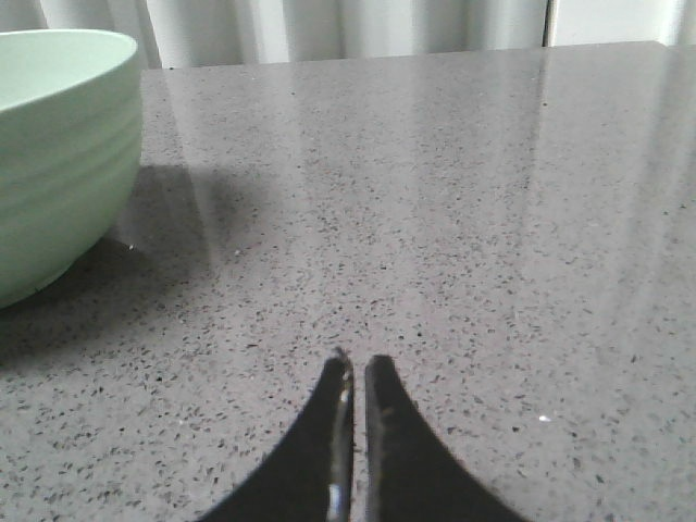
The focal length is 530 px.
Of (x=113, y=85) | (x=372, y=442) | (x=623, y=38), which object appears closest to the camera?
(x=372, y=442)

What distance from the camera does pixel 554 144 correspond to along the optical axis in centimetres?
36.8

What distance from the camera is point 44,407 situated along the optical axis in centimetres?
19.1

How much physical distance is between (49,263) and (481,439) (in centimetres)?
18.2

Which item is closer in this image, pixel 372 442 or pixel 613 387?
pixel 372 442

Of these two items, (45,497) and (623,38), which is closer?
(45,497)

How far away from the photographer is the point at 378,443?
7.9 cm

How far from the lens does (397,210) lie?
0.986 feet

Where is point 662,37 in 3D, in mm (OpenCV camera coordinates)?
(339, -231, 585)

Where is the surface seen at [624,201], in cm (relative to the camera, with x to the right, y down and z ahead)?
(14.9, -2.6, 29.3)

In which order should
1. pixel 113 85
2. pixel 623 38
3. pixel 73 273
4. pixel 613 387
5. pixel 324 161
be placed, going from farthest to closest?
pixel 623 38 > pixel 324 161 > pixel 73 273 > pixel 113 85 > pixel 613 387

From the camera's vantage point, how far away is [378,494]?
6.7cm

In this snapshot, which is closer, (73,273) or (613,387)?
(613,387)

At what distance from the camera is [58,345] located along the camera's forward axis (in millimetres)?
219

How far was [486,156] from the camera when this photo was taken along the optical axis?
0.359 metres

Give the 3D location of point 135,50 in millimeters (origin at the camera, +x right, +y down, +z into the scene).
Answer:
(-96, -89, 239)

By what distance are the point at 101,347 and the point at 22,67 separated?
19.1cm

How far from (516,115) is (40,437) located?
37.7 centimetres

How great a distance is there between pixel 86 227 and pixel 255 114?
264 mm

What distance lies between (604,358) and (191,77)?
525 millimetres

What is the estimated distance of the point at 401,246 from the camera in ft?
0.879

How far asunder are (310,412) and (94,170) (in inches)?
6.64

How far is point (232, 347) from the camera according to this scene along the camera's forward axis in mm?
212
